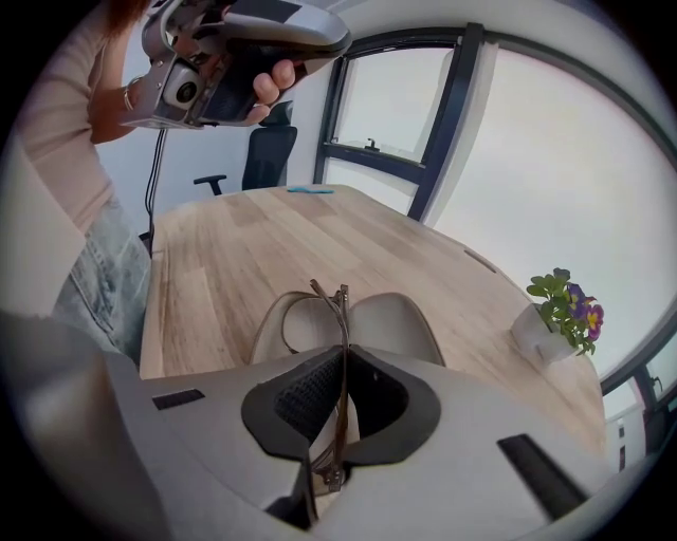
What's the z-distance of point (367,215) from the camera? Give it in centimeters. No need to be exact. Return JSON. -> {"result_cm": 47}
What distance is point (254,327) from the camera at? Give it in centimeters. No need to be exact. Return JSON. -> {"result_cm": 15}
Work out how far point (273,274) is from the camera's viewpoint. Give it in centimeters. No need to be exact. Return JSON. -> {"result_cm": 22}
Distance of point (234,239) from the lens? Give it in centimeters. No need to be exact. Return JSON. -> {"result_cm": 26}
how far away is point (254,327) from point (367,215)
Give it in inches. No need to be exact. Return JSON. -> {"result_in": 17}
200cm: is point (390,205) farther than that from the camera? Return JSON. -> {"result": false}
